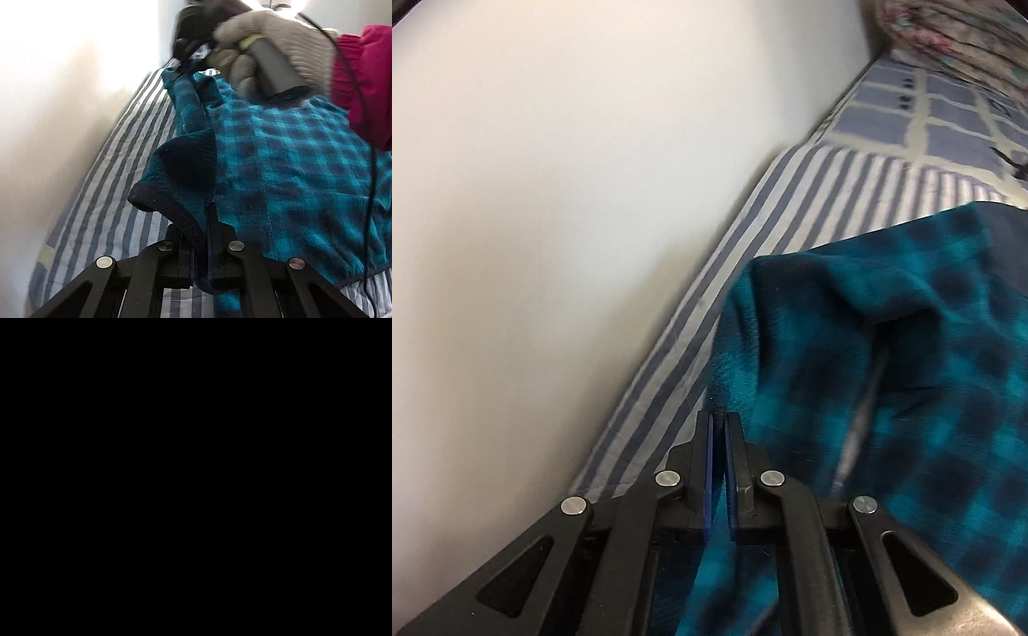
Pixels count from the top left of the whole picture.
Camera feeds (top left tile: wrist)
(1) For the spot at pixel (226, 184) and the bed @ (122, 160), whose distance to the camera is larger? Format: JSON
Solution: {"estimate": "bed @ (122, 160)"}
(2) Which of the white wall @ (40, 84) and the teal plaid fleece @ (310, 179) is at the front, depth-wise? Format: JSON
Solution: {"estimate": "white wall"}
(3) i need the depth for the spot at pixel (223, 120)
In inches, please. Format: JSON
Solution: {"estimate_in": 15.9}
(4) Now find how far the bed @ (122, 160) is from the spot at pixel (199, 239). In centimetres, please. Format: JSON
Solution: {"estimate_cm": 27.7}
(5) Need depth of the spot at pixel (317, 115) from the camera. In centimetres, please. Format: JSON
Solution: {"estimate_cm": 43.9}
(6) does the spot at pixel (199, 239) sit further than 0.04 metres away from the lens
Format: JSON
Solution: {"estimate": true}
